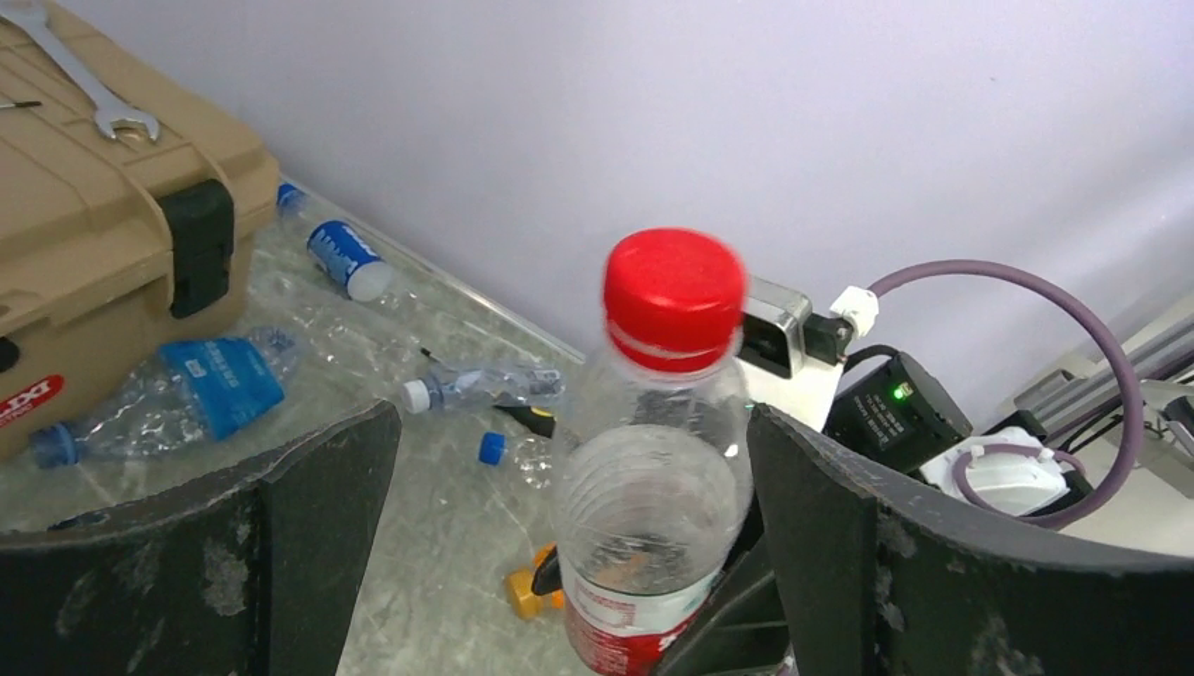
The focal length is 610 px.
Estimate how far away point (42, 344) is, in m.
0.39
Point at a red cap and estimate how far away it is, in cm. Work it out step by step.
Location: (673, 271)
Edges: (675, 228), (675, 372)
Size in pixels = 372 − 228 = 144 px
Actual size ≈ 3.2 cm
Distance from the camera = focal length × actual size / size in pixels = 610 × 3.2 / 144 = 13.6 cm
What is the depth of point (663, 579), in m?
0.18
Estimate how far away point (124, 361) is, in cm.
47.4
